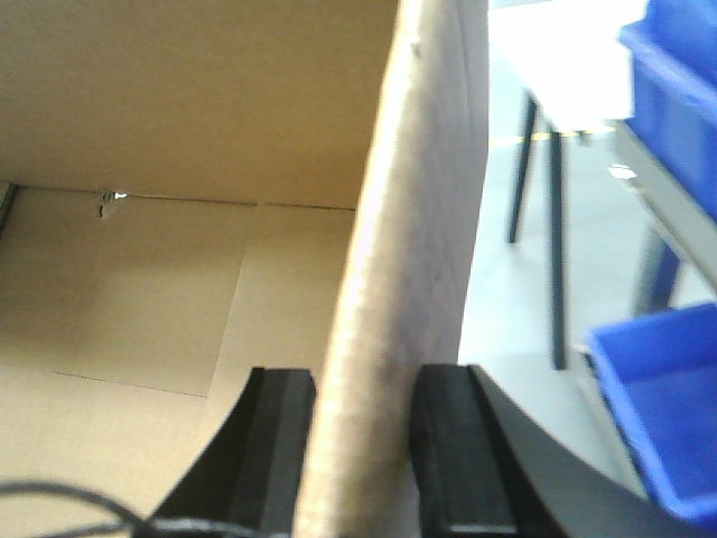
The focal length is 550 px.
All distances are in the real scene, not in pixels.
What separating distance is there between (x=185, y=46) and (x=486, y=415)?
0.193 meters

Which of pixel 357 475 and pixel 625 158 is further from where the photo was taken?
pixel 625 158

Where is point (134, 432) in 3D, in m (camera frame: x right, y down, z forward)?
(-0.133, 0.109, 0.337)

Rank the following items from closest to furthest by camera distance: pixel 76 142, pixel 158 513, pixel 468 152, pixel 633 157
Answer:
pixel 158 513 < pixel 468 152 < pixel 76 142 < pixel 633 157

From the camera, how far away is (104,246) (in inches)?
15.14

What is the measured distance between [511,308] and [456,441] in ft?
4.048

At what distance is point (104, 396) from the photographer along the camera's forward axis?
34.8 centimetres

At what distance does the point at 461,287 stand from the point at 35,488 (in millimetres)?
301

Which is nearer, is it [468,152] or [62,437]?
[468,152]

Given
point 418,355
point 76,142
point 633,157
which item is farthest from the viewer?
point 633,157

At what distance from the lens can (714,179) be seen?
1.968ft

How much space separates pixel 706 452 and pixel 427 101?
113.5 cm

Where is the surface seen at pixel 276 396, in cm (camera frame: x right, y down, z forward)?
(-1.4, 2.6, 9.9)

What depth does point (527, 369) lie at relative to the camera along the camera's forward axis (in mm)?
1151

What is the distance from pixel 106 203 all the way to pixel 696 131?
1.975 ft

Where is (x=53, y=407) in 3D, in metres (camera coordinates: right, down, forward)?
(-0.188, 0.098, 0.349)

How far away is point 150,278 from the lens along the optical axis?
1.209 feet

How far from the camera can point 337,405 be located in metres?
0.079

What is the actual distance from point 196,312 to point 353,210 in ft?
0.396

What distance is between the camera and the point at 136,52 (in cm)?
23.5

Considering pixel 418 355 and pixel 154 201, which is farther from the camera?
pixel 154 201

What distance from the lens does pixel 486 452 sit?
85 millimetres

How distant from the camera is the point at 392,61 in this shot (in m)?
0.099
